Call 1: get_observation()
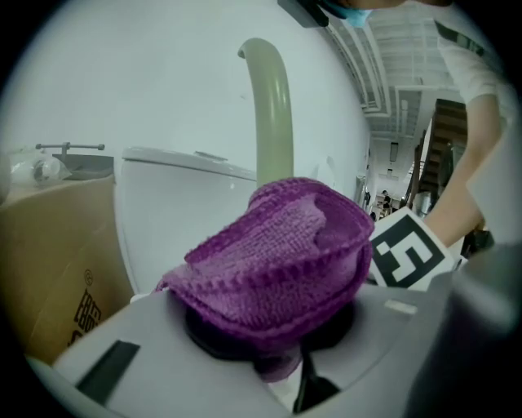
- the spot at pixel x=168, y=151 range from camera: 184mm
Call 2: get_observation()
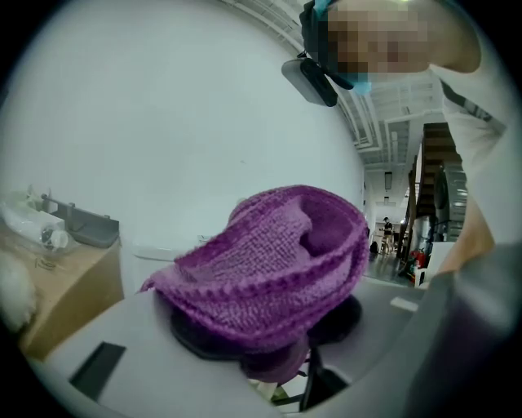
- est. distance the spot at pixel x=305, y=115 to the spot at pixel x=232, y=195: 948mm
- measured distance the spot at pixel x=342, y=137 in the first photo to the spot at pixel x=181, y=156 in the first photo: 1568mm
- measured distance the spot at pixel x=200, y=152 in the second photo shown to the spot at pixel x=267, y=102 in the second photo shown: 551mm
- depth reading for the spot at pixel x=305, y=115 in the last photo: 865mm
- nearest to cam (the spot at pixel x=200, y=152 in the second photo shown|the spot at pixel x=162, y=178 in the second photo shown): the spot at pixel x=162, y=178 in the second photo shown
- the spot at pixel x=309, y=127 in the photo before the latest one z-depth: 721mm
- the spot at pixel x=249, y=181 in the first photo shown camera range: 308mm
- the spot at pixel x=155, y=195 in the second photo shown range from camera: 346mm
